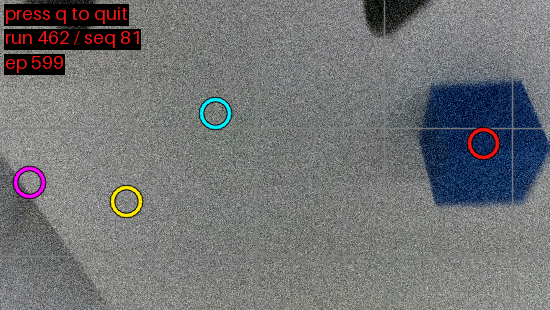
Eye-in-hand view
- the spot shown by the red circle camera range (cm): 27.9
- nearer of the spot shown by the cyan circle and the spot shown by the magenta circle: spot shown by the cyan circle
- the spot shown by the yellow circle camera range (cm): 40.6
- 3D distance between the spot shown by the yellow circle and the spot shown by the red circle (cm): 26.4
